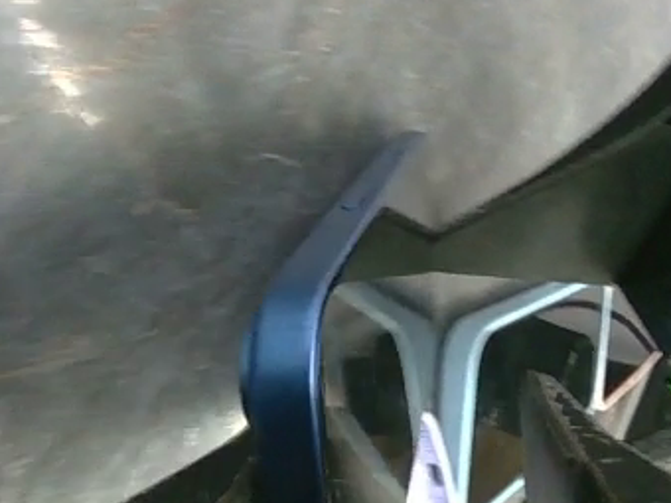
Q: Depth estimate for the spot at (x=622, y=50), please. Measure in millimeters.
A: 388 mm.
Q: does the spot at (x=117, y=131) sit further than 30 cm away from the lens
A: No.
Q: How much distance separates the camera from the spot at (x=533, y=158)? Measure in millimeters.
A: 308 mm.
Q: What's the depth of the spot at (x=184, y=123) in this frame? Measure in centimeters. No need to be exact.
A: 16 cm.
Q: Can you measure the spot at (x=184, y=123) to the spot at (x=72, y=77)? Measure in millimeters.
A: 26 mm.
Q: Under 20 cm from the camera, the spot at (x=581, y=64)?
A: No.
